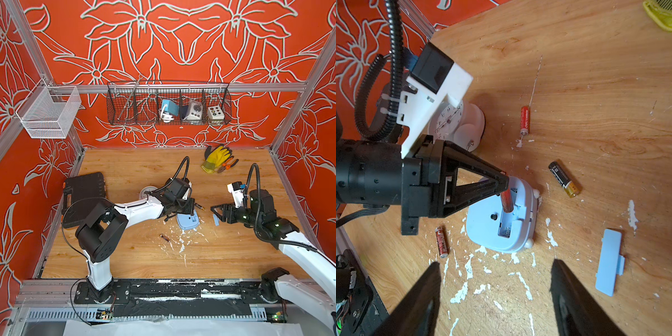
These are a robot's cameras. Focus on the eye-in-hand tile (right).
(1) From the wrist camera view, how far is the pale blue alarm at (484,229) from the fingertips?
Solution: approx. 149 mm
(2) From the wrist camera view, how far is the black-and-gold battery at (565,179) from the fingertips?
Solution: approx. 166 mm
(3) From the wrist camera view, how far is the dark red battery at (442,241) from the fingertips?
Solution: approx. 250 mm
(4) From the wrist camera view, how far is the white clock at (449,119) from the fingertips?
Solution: approx. 323 mm
